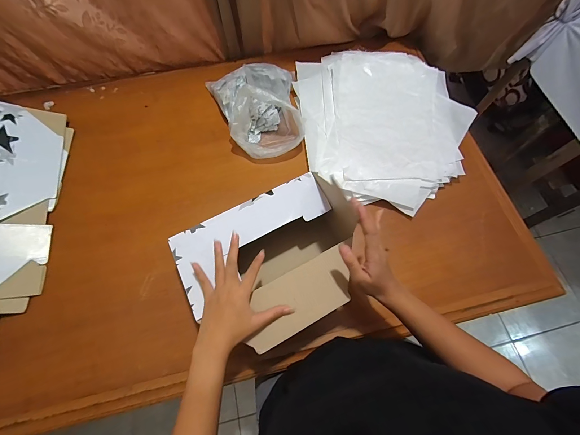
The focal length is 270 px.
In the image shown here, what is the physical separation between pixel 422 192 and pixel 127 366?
647 millimetres

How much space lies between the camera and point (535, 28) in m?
0.69

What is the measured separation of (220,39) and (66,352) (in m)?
0.76

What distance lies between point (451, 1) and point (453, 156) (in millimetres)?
424

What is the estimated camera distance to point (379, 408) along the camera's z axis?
347 mm

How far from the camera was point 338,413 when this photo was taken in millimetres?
354

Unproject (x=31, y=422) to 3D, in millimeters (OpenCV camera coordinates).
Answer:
(-415, 330, 435)

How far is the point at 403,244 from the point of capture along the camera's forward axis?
560mm

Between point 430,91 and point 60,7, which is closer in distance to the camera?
point 60,7

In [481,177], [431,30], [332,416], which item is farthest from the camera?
[431,30]

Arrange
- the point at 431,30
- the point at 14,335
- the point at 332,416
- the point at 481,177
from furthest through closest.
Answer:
the point at 431,30 > the point at 481,177 > the point at 14,335 > the point at 332,416

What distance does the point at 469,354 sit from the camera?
0.34 metres

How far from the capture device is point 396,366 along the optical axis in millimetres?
361

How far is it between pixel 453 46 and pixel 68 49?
1010mm

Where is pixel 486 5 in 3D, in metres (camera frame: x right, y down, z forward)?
(0.486, -0.525, 0.672)

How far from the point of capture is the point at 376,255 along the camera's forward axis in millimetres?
362

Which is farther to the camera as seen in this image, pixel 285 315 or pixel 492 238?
pixel 492 238

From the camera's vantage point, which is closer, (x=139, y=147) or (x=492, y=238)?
(x=492, y=238)

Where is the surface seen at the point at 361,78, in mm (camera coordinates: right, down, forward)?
(178, -344, 671)

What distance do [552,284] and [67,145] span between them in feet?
3.44

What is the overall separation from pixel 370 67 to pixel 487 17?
0.33 meters

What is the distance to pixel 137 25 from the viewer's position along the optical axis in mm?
603

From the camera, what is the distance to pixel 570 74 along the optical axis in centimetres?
66.6
